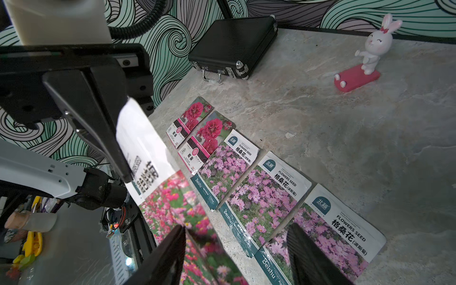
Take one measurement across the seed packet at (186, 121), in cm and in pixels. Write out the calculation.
True size ~ 17.3 cm
Endpoints: (170, 140), (206, 101)
Size in pixels = sqrt((206 - 170)**2 + (140 - 101)**2) = 53 px
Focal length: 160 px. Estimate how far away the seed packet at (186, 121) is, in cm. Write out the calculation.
Distance from the camera = focal length * true size / size in pixels = 160 * 17.3 / 53 = 52.2 cm
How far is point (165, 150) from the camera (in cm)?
9.0
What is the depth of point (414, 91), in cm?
30.0
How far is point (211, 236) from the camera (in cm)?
8.6
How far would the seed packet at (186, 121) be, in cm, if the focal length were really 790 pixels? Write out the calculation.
Distance from the camera = focal length * true size / size in pixels = 790 * 17.3 / 53 = 257.9 cm
